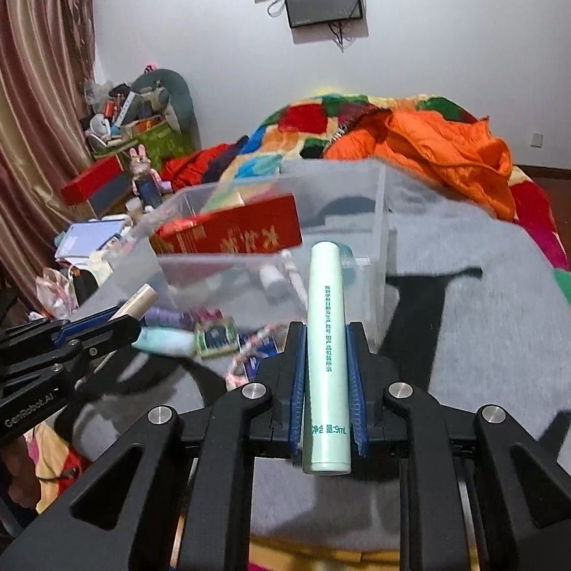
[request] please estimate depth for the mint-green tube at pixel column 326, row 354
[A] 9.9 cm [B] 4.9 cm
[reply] [A]
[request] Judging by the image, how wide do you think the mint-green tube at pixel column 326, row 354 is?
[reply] 1.3 cm
